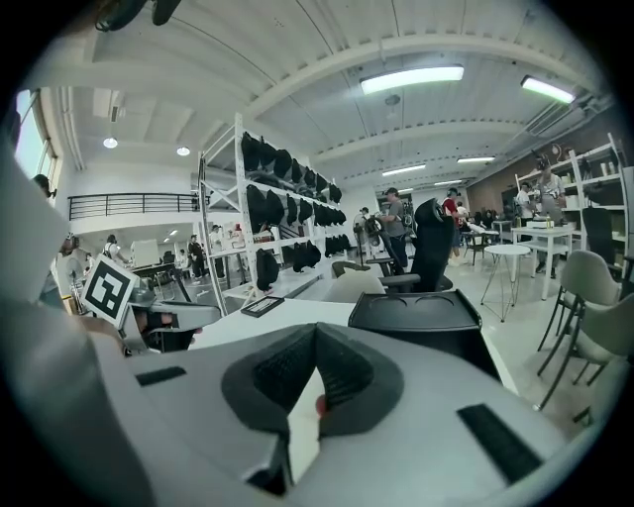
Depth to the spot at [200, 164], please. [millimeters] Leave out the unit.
1015
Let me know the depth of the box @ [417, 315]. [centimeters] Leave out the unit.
24.1
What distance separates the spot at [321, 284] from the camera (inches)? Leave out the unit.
97.3
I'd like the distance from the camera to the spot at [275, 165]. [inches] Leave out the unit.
43.1
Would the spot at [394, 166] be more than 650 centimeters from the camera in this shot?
No
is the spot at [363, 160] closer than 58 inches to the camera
No
